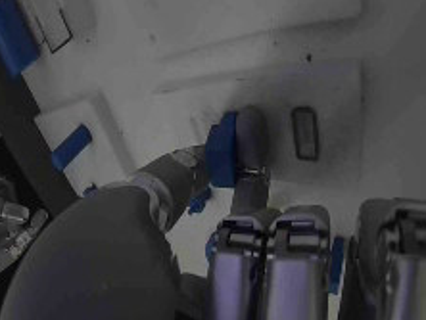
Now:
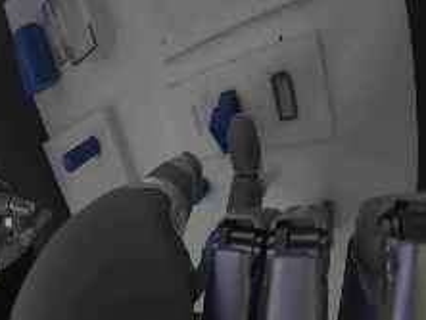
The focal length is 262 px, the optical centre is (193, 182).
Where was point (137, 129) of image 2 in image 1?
[130, 122]
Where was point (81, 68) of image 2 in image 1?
[60, 53]
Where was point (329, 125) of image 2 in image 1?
[357, 177]
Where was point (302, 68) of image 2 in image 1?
[332, 107]
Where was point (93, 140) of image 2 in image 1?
[83, 129]
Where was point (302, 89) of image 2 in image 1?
[329, 130]
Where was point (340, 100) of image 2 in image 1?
[376, 147]
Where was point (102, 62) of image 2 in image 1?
[84, 45]
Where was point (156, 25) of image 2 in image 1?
[142, 17]
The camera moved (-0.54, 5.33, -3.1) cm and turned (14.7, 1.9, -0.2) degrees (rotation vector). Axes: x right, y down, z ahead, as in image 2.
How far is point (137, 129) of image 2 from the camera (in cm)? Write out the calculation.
Same point in image 1: (130, 122)
Lens distortion: too large to triangulate
Depth: about 23.7 cm
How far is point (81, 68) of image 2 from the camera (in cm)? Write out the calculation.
Same point in image 1: (60, 53)
Lens distortion: too large to triangulate
Depth: about 24.5 cm
